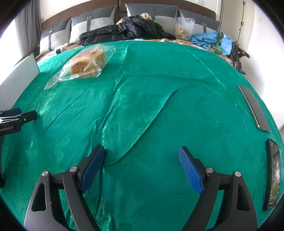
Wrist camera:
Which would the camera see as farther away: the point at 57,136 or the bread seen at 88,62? Looks like the bread seen at 88,62.
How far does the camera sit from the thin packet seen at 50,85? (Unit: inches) Approximately 7.8 inches.
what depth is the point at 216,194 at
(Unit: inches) Approximately 1.6 inches.
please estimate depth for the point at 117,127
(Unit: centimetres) Close to 13.3 centimetres.
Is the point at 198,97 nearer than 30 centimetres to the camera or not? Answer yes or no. yes
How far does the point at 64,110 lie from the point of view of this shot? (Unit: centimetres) Somewhere near 15.1 centimetres.
